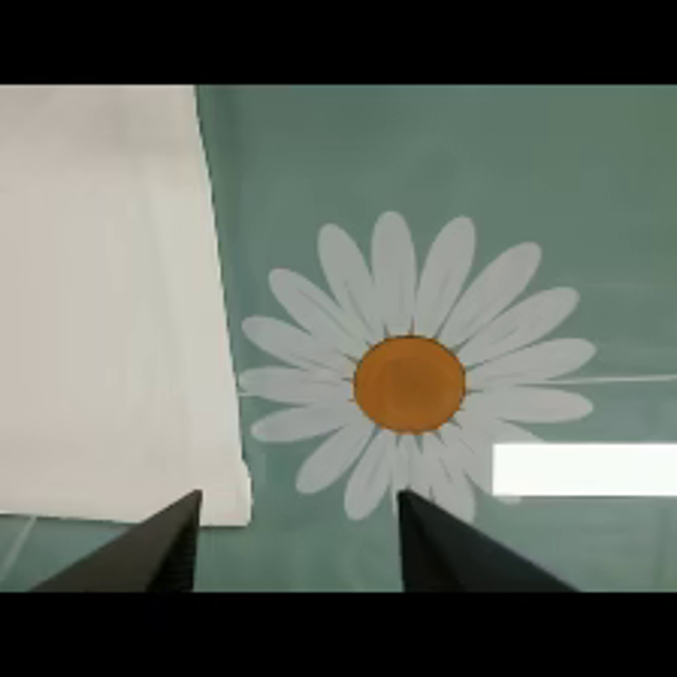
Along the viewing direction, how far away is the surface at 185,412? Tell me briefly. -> 265 mm from the camera.
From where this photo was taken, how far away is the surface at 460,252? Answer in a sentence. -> The camera is 222 mm from the surface at 460,252.
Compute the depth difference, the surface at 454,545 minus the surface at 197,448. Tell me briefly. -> Looks like -118 mm.
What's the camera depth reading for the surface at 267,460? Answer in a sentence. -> The camera is 270 mm from the surface at 267,460.
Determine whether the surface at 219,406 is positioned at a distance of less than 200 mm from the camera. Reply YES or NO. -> NO
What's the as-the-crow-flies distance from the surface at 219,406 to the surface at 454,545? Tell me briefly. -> 128 mm or so.
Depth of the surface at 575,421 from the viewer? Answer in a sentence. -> Its depth is about 243 mm.
